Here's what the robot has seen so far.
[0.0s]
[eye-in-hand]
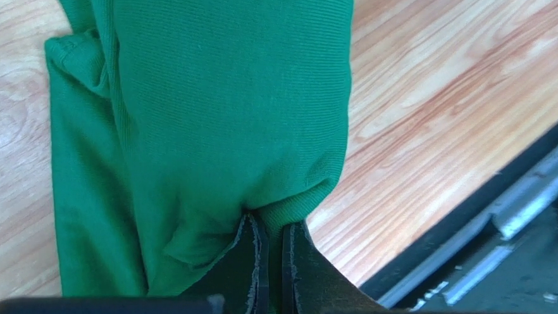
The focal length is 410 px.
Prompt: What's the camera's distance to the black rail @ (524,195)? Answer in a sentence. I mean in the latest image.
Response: It's roughly 26.8 centimeters from the lens.

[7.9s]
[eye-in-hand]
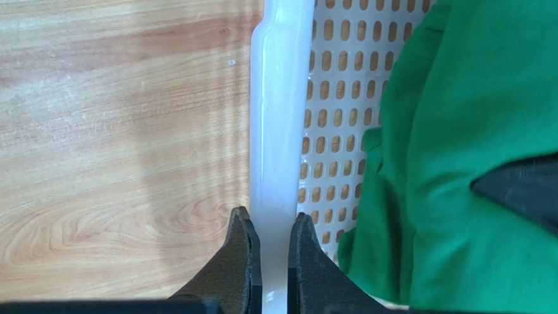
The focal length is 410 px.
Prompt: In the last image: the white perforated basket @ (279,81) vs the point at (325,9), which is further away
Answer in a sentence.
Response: The point at (325,9) is more distant.

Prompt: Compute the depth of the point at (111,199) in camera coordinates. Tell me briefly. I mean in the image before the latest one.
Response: Somewhere near 14.9 centimeters.

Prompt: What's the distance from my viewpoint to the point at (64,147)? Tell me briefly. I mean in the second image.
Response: Close to 20.5 centimeters.

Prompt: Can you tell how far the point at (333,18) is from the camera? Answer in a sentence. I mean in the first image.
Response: I'd estimate 11.9 centimeters.

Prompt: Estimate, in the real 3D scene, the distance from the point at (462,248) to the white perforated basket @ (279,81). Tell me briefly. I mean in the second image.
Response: 10.7 centimeters or so.

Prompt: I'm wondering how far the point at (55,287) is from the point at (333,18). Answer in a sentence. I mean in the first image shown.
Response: My estimate is 14.0 centimeters.

